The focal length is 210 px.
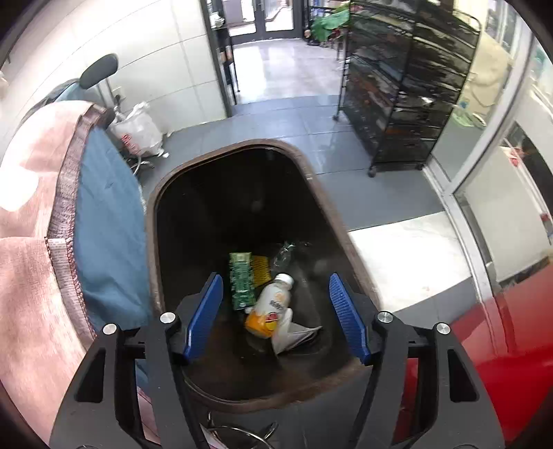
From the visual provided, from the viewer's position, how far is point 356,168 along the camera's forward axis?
939 millimetres

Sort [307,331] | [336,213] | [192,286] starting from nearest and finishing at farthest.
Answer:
[336,213], [192,286], [307,331]

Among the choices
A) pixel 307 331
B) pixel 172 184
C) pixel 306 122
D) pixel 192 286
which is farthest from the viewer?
pixel 306 122

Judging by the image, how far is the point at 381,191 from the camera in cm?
86.8

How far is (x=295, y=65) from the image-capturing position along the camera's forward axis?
78.10 inches

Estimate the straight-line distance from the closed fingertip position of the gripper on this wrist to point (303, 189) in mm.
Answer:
153

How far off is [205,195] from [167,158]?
0.980 m

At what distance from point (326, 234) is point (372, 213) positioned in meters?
0.681

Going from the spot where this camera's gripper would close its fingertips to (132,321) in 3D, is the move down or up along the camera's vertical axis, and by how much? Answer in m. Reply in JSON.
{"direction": "down", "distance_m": 0.071}

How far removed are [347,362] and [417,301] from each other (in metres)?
0.690

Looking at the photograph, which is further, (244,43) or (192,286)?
(244,43)

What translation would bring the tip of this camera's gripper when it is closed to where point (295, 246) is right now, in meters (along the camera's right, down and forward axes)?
(0.039, 0.014, 0.347)

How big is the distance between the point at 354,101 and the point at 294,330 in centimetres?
104.8

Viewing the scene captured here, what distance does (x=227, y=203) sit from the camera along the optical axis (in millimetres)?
352

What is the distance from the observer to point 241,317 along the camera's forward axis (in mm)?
440

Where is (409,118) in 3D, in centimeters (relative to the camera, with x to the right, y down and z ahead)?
(51.8, -41.3, 64.1)

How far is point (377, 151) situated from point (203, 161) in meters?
0.804

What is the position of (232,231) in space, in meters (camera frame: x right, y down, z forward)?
(-0.092, 0.016, 0.428)

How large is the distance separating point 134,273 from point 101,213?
0.099 meters

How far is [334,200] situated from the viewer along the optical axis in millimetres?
857

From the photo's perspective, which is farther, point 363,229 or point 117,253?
point 363,229

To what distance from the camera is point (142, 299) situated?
23.0 cm

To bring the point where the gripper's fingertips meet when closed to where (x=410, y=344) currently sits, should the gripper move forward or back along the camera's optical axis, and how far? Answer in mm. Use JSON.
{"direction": "back", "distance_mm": 68}

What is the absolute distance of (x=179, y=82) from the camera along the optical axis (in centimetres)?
91.5

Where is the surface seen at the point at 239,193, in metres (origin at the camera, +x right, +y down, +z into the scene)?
(-0.062, -0.050, 0.340)

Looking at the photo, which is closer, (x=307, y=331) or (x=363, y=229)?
(x=307, y=331)

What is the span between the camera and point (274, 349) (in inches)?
14.45
